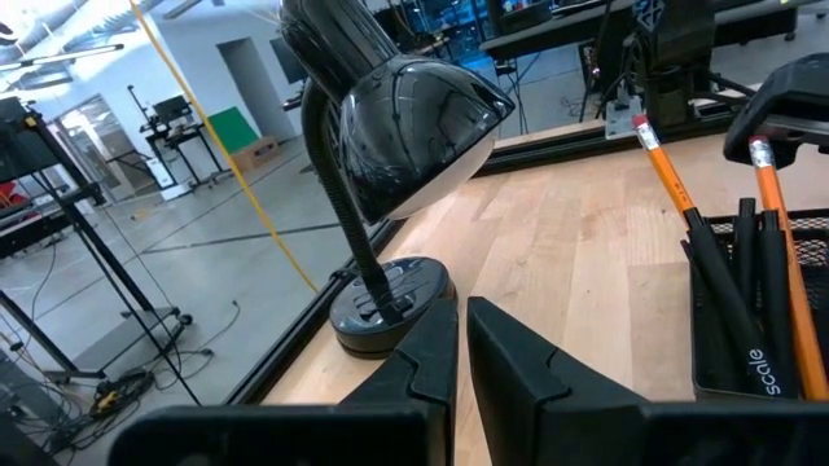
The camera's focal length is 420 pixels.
how much to nudge the hand left or right for the black desk lamp
I need it in meters. Digits only. Count left as positive. 0.008
how much to nudge the hand left or right for the pencil at pixel (807, 348)
I need it in meters. Digits only. Positive means left. -0.163
If the end effector travels 0.091 meters straight along where it's pointed, does it stop short of the black desk lamp? Reply YES or NO. YES
In the gripper's own coordinates, how far up or down is the pencil at pixel (807, 348) from its approach axis (meters)? Digits only. Use signs: + is up. -0.055
